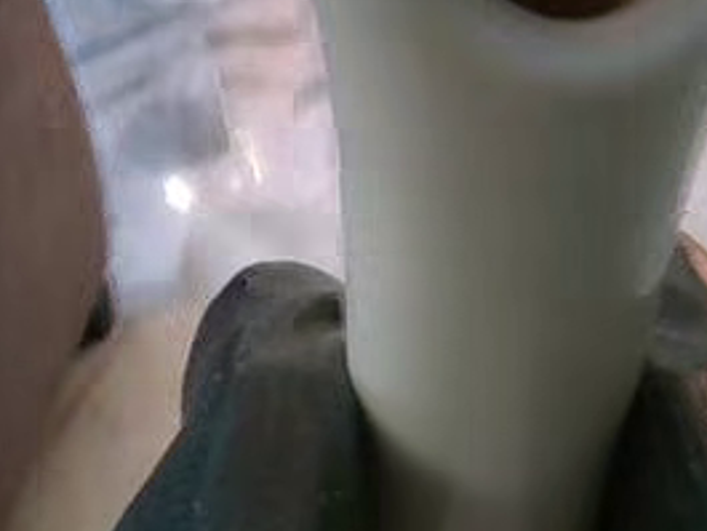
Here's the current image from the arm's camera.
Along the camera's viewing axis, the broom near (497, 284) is 65 mm out.
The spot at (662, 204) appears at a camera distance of 67 mm.
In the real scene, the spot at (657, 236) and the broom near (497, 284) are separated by 11 mm, point to point.
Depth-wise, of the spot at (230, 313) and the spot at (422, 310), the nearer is the spot at (422, 310).
